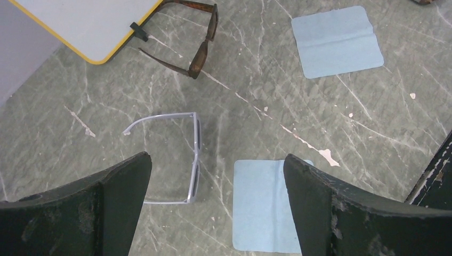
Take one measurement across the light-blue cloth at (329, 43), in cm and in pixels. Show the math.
Physical span: about 14.0 cm
Edges: (298, 50), (374, 34)
Span in the image = sqrt((374 - 298)^2 + (50 - 34)^2) = 78 px
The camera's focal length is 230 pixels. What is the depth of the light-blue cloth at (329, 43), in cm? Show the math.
Depth = focal length * physical span / span in the image = 230 * 14.0 / 78 = 41.3 cm
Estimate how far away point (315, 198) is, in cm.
9.6
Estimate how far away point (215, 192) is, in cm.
38.3
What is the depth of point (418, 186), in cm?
34.7
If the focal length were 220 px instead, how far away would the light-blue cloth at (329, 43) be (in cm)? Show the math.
Depth = focal length * physical span / span in the image = 220 * 14.0 / 78 = 39.5 cm
